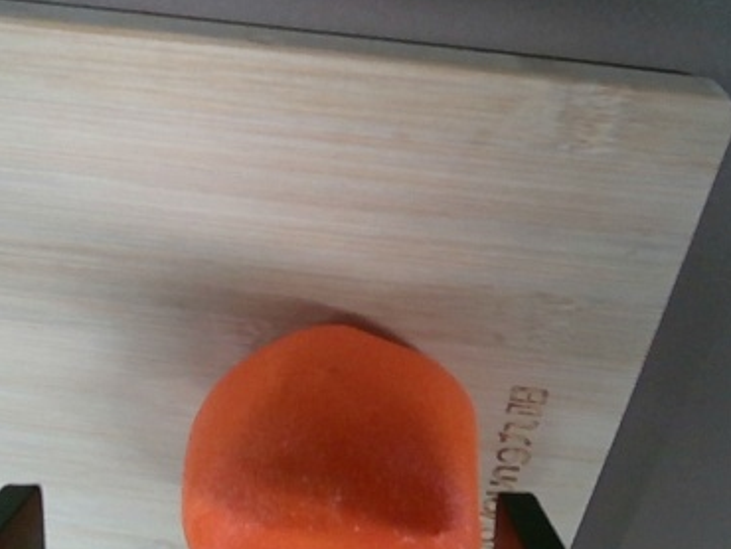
How far away does the orange seen at (x=332, y=474) sit from the point where this was shot, in cm? Answer in JSON.

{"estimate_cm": 16.0}

Answer this for the image: pixel (x=635, y=226) closer to the camera than pixel (x=66, y=546)? Answer in JSON.

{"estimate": true}

Camera-wise, pixel (x=672, y=251) or pixel (x=366, y=472), which is closer? Answer in JSON.

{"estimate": "pixel (x=366, y=472)"}

Given 8 cm, is pixel (x=279, y=378) nearer the camera than that? Answer in JSON.

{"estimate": false}

Give me the depth of pixel (x=36, y=285). Report lengths in cm. Answer in JSON.

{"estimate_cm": 19.7}

How far away does pixel (x=490, y=24) sit from the point where this was shot, in cm? Answer in JSON.

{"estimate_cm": 17.2}

I want to know how far the orange seen at (x=332, y=474) is from pixel (x=672, y=251). Report lengths in cm. Answer in JSON.

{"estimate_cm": 9.6}

